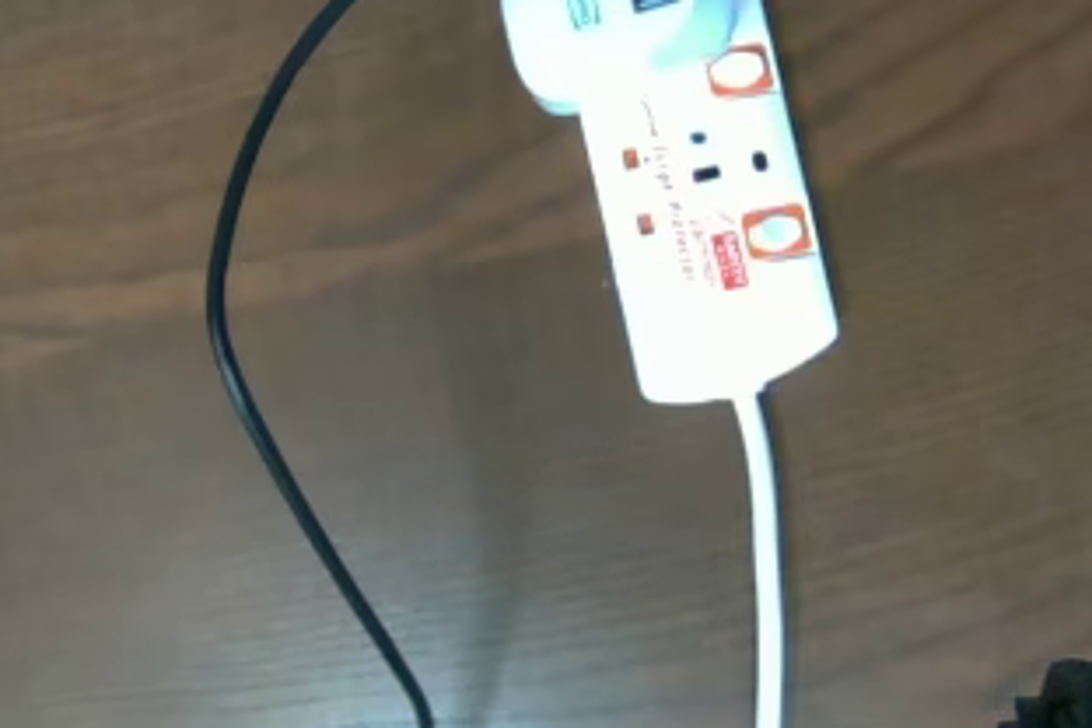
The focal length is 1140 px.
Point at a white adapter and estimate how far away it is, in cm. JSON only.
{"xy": [642, 43], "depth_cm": 34.0}
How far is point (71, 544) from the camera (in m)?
0.441
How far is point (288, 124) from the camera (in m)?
0.424
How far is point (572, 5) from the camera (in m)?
0.345
